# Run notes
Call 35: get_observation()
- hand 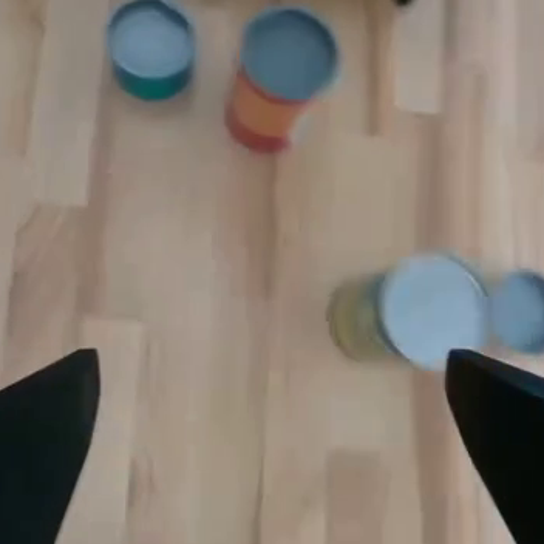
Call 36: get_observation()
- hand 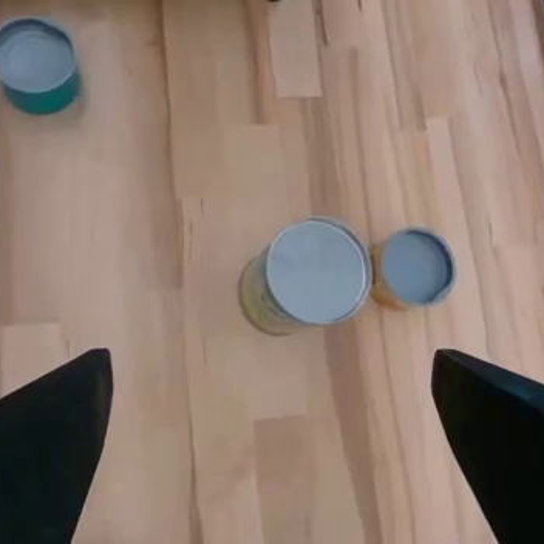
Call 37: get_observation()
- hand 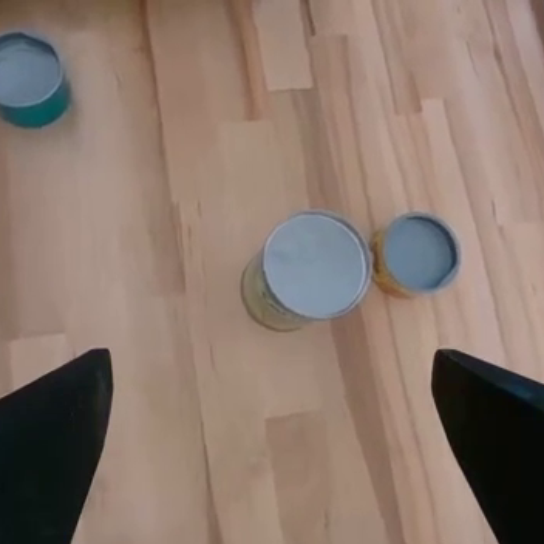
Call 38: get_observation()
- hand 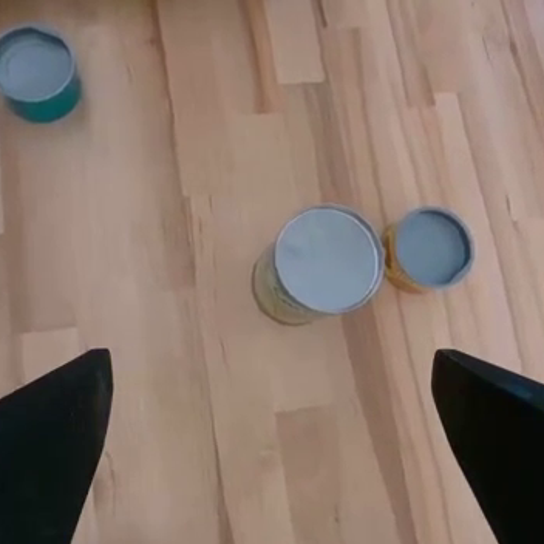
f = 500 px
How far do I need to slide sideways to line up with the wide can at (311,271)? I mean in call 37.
I need to move sideways to line up with the wide can at (311,271), and the move is 3.8 centimetres to the right.
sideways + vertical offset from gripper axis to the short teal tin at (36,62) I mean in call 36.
Getting the TCP in line with the short teal tin at (36,62) takes 15.9 centimetres to the left and 7.9 centimetres up.
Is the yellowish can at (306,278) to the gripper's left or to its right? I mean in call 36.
The yellowish can at (306,278) lies to the gripper's right.
